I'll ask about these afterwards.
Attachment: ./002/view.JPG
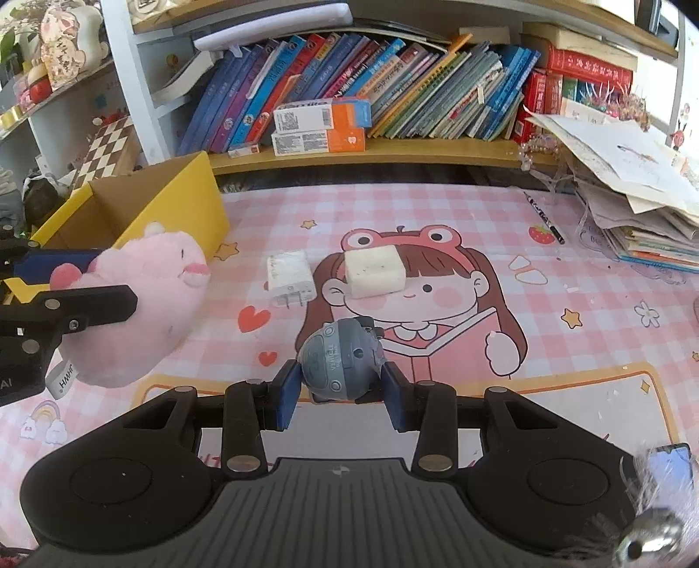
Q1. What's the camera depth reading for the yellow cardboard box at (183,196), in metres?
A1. Somewhere near 0.316 m.

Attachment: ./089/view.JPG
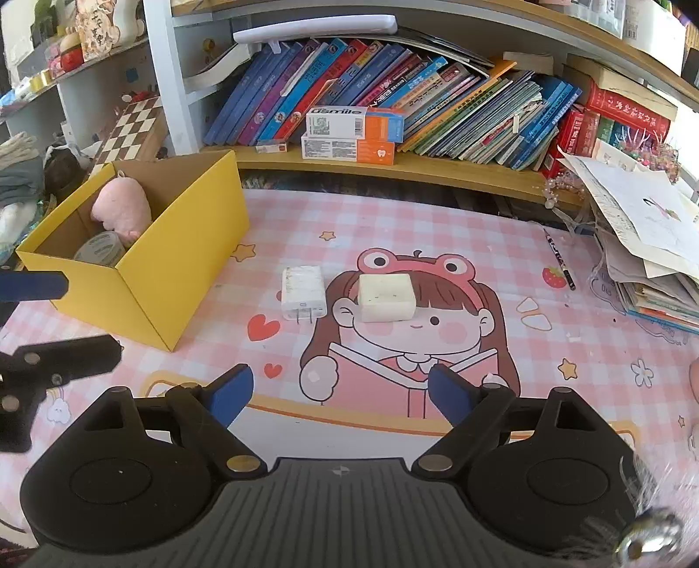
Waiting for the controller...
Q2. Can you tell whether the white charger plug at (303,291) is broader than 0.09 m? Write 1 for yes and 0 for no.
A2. 0

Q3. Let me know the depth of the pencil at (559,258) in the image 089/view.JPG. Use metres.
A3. Roughly 0.379 m.

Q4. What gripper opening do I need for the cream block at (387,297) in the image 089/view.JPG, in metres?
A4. Just about 0.056 m.

